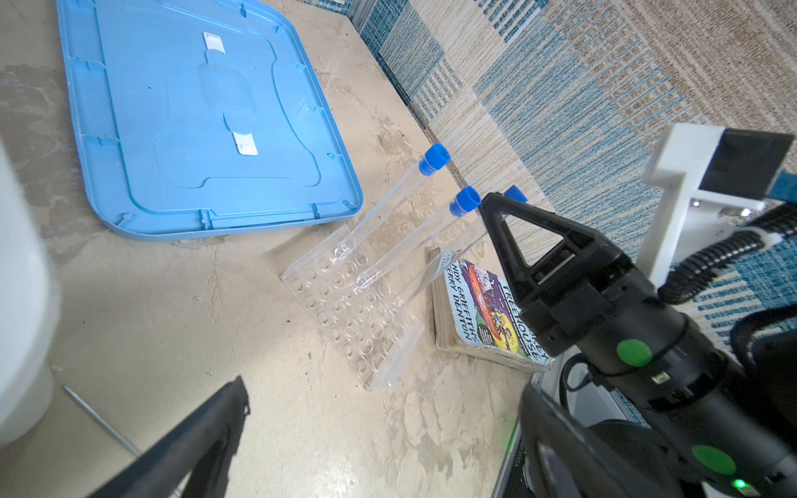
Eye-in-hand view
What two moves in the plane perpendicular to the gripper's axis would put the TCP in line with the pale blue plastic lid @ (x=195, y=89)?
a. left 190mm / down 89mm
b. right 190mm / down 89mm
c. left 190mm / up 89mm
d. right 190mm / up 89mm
c. left 190mm / up 89mm

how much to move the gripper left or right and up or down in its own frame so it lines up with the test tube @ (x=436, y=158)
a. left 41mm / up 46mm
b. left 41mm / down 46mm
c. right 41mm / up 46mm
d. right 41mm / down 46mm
c. right 41mm / up 46mm

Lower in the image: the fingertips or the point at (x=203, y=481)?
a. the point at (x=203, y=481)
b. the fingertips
a. the point at (x=203, y=481)

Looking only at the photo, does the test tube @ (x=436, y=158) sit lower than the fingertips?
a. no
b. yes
a. no

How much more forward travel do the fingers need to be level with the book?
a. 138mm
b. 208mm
b. 208mm

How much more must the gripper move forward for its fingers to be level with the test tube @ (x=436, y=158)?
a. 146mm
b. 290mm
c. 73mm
a. 146mm

